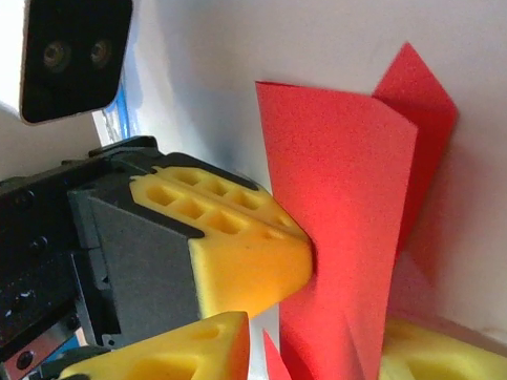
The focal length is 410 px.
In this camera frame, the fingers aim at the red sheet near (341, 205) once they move up.
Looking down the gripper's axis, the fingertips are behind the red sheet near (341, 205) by 1in.
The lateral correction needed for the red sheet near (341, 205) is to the right.
